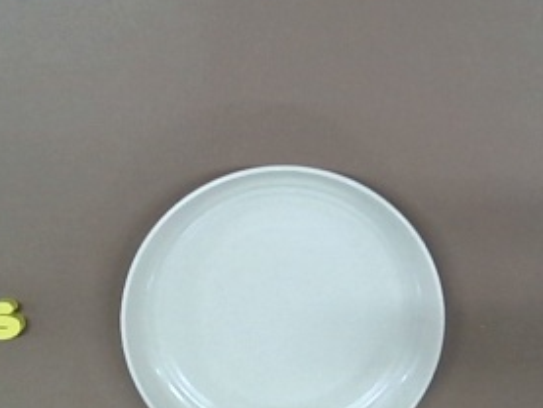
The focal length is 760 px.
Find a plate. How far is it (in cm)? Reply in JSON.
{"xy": [281, 320], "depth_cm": 48.5}
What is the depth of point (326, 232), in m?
0.475
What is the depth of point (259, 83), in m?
0.463
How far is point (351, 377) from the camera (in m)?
0.492
